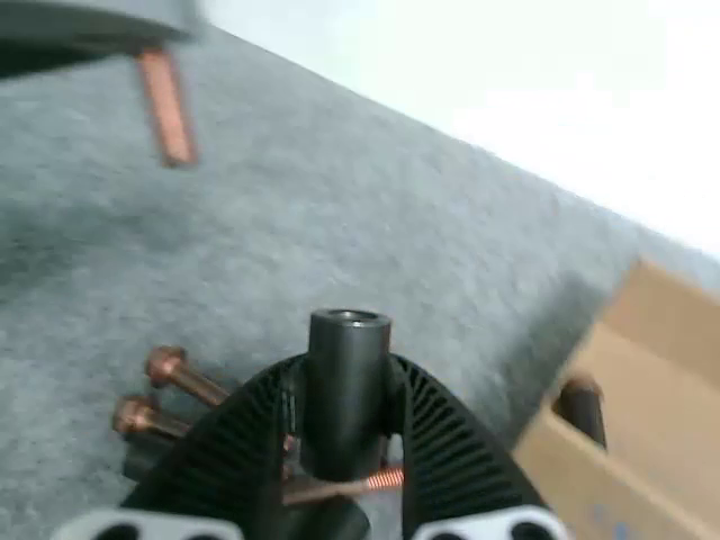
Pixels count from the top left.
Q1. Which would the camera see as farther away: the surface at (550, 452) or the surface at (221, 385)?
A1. The surface at (221, 385)

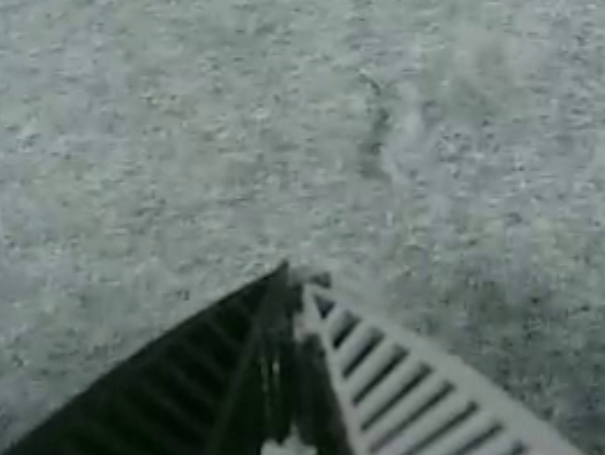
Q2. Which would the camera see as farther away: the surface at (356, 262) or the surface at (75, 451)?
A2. The surface at (356, 262)

